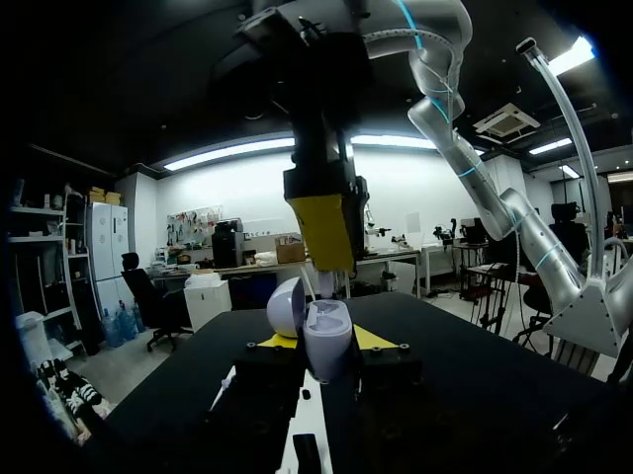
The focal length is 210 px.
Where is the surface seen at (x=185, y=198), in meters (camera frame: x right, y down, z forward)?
(-2.530, -0.867, 2.917)

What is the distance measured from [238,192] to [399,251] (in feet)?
8.357

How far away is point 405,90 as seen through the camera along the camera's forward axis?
7.924 ft

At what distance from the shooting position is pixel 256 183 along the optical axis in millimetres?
3058

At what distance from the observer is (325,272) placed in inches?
4.15

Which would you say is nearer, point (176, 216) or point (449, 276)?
point (176, 216)

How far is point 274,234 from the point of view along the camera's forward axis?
3.052 metres

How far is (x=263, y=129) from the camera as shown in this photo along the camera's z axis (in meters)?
2.717

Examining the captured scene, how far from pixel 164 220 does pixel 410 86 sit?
15.422ft

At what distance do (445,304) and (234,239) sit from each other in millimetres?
2933

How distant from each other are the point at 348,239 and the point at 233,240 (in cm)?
276.7

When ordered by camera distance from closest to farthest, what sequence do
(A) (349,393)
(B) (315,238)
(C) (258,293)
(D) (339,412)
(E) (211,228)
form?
1. (B) (315,238)
2. (D) (339,412)
3. (A) (349,393)
4. (C) (258,293)
5. (E) (211,228)

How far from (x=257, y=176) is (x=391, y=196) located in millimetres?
2191

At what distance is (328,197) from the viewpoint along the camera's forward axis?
78 mm

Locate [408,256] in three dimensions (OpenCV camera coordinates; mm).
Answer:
(938, 90, 2396)

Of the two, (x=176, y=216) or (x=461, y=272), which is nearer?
(x=461, y=272)

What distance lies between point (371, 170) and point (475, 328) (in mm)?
3272

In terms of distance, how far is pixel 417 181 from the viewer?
3309 mm

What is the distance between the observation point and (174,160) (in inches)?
98.50

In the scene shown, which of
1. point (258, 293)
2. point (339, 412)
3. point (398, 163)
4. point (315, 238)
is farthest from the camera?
point (398, 163)

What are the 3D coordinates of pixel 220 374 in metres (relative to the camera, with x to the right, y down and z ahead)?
(-0.202, 0.230, 0.290)

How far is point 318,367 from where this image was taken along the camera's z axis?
9.0 centimetres

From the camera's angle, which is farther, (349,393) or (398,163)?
(398,163)
